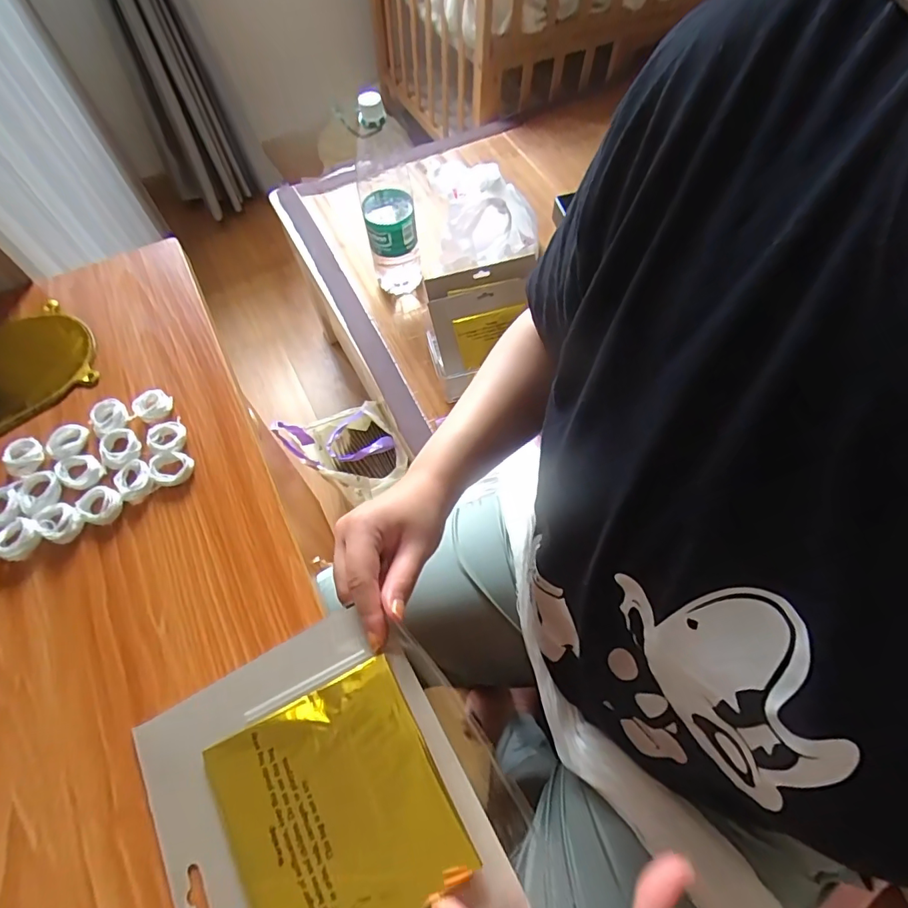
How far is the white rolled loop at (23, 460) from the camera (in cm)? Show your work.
Edge pixels: (2, 457), (45, 457)
Physical size ≈ 3.4 cm
Size in the image = 45 − 2 = 43 px
Focal length ≈ 490 px
Depth = focal length × physical size / size in the image = 490 × 3.4 / 43 = 38.7 cm
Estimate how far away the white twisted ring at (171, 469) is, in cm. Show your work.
Edge pixels: (148, 466), (194, 466)
Physical size ≈ 3.5 cm
Size in the image = 194 − 148 = 46 px
Depth = focal length × physical size / size in the image = 490 × 3.5 / 46 = 37.3 cm
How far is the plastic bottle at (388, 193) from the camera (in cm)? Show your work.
Edge pixels: (372, 89), (395, 297)
Physical size ≈ 35.7 cm
Size in the image = √((395 − 372)² + (297 − 89)²) = 209 px
Depth = focal length × physical size / size in the image = 490 × 35.7 / 209 = 83.7 cm
